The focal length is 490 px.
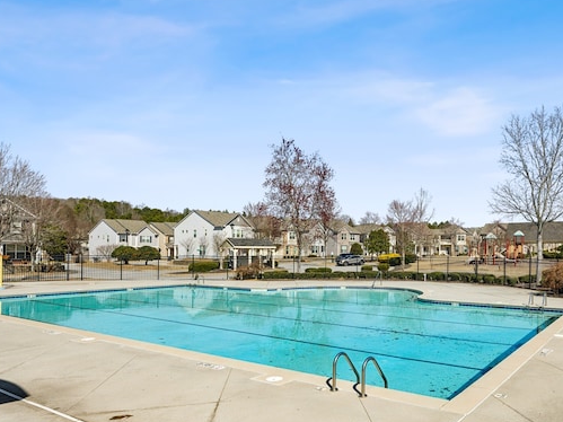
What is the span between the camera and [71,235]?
73.4m

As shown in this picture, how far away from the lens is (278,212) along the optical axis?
4202 cm

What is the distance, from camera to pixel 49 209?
46039 mm

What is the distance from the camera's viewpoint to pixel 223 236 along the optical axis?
65516mm

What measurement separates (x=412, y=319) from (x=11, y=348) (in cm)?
1342

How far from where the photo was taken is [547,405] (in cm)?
698

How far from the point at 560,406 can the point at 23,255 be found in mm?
60673

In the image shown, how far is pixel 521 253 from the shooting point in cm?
6442

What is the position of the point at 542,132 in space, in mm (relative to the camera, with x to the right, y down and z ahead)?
(16994, -5099, 31426)

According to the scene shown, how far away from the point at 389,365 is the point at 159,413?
6.99 metres

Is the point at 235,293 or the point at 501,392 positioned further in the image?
the point at 235,293

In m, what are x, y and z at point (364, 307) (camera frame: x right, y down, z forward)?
(3.81, 4.40, 22.12)

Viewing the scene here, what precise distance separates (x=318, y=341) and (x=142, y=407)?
888cm

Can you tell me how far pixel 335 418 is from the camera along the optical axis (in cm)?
653

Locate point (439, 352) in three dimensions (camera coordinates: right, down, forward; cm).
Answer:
(442, 396, 1350)

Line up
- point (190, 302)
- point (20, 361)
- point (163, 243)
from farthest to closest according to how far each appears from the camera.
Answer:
point (163, 243) → point (190, 302) → point (20, 361)

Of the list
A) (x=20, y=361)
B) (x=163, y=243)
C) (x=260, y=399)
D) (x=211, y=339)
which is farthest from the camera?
(x=163, y=243)

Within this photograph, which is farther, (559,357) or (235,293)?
(235,293)

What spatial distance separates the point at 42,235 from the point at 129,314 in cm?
2487

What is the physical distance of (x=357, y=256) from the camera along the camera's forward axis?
193ft

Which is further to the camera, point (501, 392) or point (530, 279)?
point (530, 279)

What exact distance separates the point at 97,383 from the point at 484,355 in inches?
389

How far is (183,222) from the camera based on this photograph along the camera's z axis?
2756 inches
